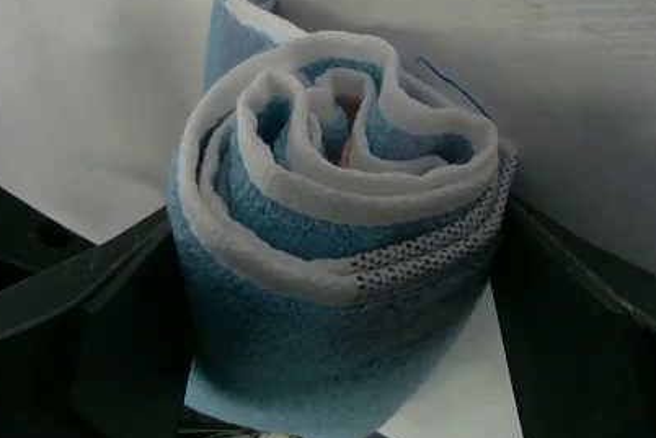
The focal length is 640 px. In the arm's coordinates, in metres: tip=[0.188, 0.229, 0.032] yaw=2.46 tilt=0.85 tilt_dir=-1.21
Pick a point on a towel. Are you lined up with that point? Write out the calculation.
Towel: pixel (338, 196)
Where the gripper would land, going straight down: (417, 167)
Gap right in the image ≈ 0.024 m, ignoring height (the point only appears left of the landing spot because of the viewpoint)
Gap up in the image ≈ 0.027 m, ignoring height (the point only appears below the landing spot because of the viewpoint)
Image right, in the arm's axes = (cos(yaw), sin(yaw)) = (cos(2.46), sin(2.46)) = (-0.777, 0.630)
Image up, in the arm's axes = (-sin(yaw), cos(yaw)) = (-0.630, -0.777)
Move = gap right × image right + gap up × image up = 0.024 × (-0.777, 0.630) + 0.027 × (-0.630, -0.777) = (-0.036, -0.006) m
Goal = tip + move = (0.188, 0.229) + (-0.036, -0.006) = (0.152, 0.223) m
Distance to move = √((-0.036)² + (-0.006)²) = 0.036 m
Lined up (within 0.02 m)? 0.036 ≥ 0.02, so no
